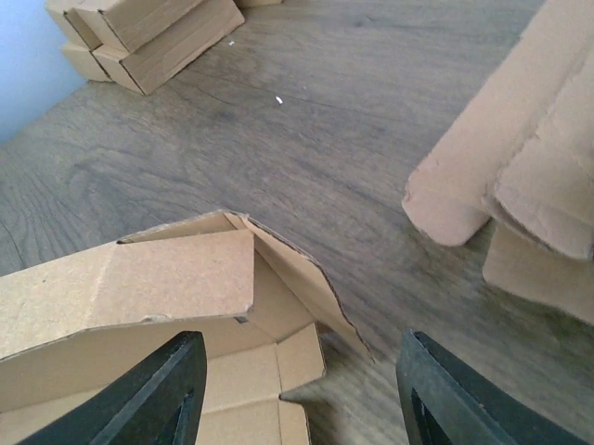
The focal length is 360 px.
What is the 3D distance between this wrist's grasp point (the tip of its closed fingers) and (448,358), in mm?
37

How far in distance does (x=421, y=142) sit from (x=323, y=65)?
0.17 m

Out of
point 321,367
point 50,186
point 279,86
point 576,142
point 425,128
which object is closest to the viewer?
point 321,367

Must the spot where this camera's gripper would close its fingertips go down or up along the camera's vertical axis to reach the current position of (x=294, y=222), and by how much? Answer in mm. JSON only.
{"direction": "up", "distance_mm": 34}

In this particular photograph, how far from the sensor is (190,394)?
9.1 centimetres

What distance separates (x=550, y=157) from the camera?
0.714 ft

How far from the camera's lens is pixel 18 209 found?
0.41 metres

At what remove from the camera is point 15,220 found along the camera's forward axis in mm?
393

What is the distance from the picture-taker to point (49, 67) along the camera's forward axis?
0.58 m

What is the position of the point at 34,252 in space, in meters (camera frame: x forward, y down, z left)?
(0.346, 0.029, 0.251)

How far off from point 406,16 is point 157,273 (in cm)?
40.0

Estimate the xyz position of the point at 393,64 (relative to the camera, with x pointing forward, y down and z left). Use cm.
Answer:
(34.6, -15.2, -9.5)

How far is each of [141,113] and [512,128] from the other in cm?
40.3

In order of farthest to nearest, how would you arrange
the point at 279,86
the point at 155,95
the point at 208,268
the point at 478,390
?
the point at 155,95 → the point at 279,86 → the point at 208,268 → the point at 478,390

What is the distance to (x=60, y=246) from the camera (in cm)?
33.9

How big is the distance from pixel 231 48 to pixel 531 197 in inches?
16.38

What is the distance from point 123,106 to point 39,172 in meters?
0.13

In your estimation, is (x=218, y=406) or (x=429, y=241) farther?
(x=429, y=241)

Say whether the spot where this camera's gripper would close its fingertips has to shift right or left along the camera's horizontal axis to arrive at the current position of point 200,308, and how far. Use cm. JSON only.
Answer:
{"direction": "left", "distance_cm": 3.1}

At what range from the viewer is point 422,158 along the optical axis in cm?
26.6

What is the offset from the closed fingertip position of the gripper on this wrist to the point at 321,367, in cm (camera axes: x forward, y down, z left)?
(10.1, 4.5, -1.3)

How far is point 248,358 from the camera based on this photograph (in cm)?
21.6

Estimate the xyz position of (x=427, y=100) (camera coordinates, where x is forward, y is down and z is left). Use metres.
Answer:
(0.301, -0.102, -0.111)

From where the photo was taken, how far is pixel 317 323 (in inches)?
8.32

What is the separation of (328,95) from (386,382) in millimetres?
264

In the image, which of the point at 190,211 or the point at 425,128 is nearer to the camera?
the point at 425,128
